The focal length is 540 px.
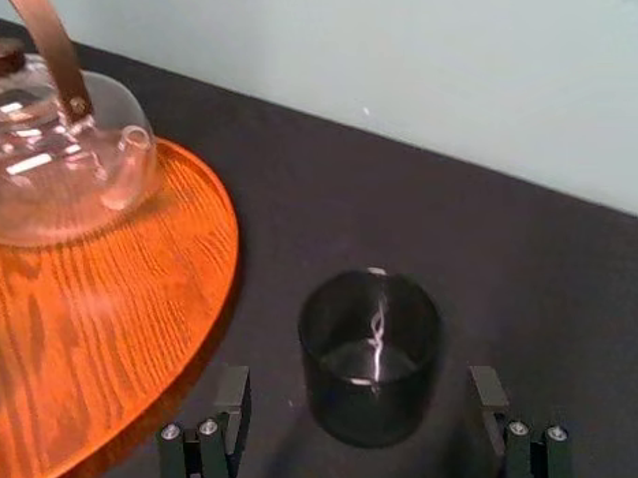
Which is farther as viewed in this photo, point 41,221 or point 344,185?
point 344,185

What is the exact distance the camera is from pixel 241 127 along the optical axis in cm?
48.5

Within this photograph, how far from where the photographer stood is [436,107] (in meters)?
0.426

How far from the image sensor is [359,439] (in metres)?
0.253

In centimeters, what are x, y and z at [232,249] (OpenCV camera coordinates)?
(-5.4, 0.6, 34.5)

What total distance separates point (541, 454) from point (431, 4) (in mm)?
327

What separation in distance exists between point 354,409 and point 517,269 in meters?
0.160

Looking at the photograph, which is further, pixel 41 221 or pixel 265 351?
pixel 41 221

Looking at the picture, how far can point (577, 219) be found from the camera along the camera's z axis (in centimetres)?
37.0

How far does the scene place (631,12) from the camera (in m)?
0.309

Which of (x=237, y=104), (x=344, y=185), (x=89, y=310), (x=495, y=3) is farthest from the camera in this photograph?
(x=237, y=104)

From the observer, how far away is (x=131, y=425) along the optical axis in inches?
10.27

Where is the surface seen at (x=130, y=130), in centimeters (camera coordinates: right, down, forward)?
(-11.0, -6.4, 31.8)

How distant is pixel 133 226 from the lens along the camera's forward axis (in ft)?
1.267

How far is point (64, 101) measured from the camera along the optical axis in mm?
317

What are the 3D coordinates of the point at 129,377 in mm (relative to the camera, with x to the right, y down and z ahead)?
(-101, 74, 293)

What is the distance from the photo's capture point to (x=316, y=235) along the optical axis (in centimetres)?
37.4

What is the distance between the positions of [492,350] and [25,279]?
29.3cm

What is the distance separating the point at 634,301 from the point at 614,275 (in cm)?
2.2

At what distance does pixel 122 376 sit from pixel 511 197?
286mm

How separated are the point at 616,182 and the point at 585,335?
0.137 m

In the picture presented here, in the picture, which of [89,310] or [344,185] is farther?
[344,185]

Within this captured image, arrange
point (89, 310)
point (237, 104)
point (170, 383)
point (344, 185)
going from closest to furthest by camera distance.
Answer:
point (170, 383)
point (89, 310)
point (344, 185)
point (237, 104)
